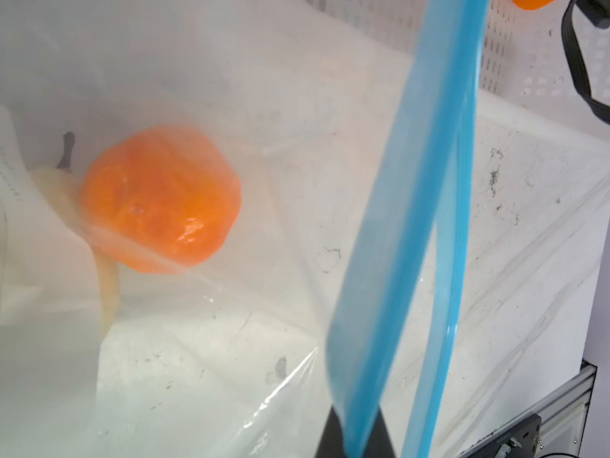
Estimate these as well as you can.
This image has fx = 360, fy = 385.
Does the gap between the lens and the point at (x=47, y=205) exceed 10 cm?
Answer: Yes.
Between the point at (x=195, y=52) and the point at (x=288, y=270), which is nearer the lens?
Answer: The point at (x=195, y=52).
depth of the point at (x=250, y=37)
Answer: Approximately 22.0 cm.
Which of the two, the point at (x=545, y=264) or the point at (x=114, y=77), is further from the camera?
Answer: The point at (x=545, y=264).
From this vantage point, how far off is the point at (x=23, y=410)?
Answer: Approximately 21.5 cm.
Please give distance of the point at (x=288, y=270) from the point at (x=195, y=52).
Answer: Approximately 14.3 cm.
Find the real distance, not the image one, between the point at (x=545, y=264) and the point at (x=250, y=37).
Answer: Approximately 46.0 cm.
